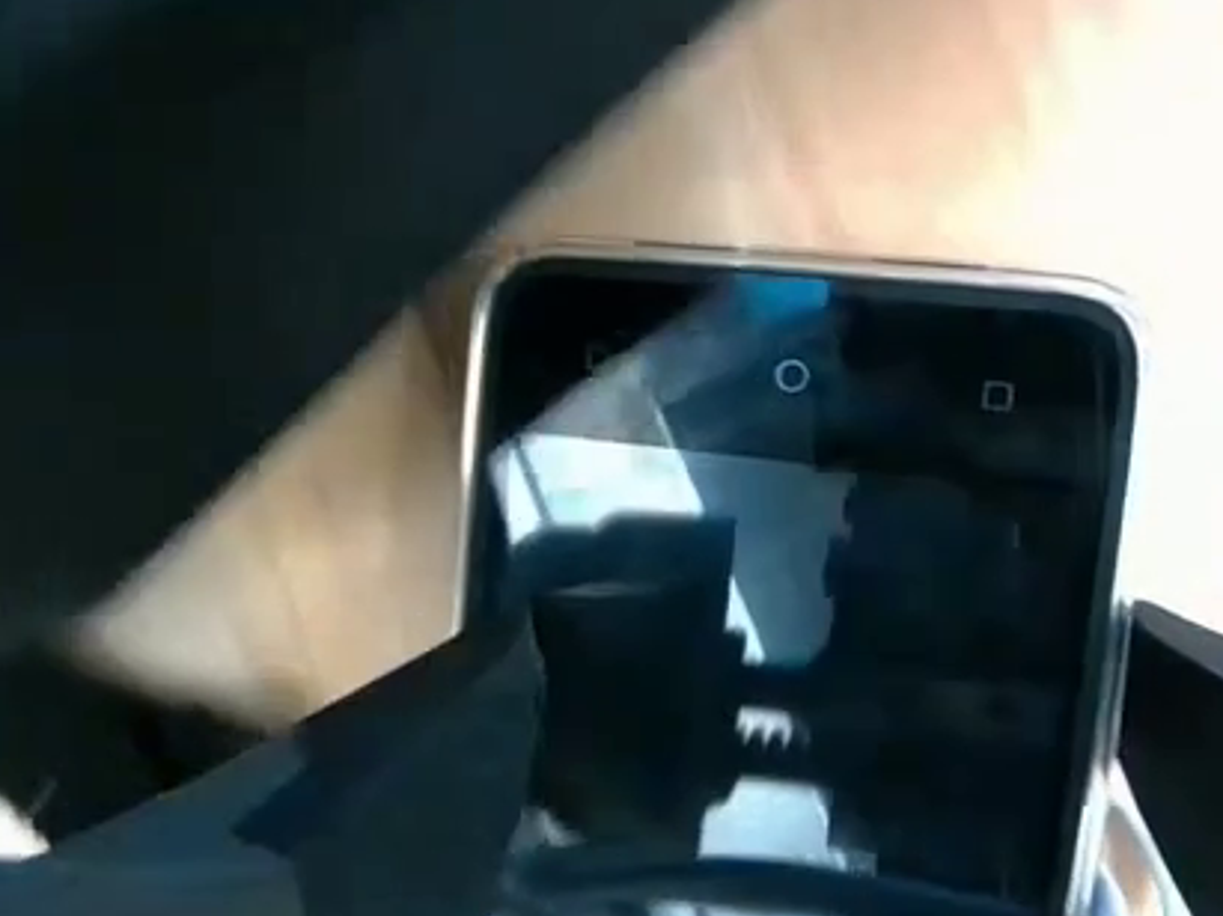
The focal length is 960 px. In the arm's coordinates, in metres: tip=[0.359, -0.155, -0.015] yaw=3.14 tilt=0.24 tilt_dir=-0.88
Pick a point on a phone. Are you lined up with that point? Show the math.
Phone: at (795, 593)
Where the gripper would land: (831, 652)
Error right in the picture: about -0.003 m
Error up in the picture: about 0.008 m
Picture right, in the arm's axes = (cos(yaw), sin(yaw)) = (cos(3.14), sin(3.14)) = (-1.000, 0.002)
Picture up, in the arm's axes = (-sin(yaw), cos(yaw)) = (-0.002, -1.000)
Move = error right * picture right + error up * picture up = -0.003 * (-1.000, 0.002) + 0.008 * (-0.002, -1.000) = (0.003, -0.008) m
Goal = tip + move = (0.359, -0.155) + (0.003, -0.008) = (0.362, -0.163) m
Length of the move = sqrt(0.003^2 + (-0.008)^2) = 0.009 m
Lined up (within 0.02 m)? 0.009 < 0.02, so yes
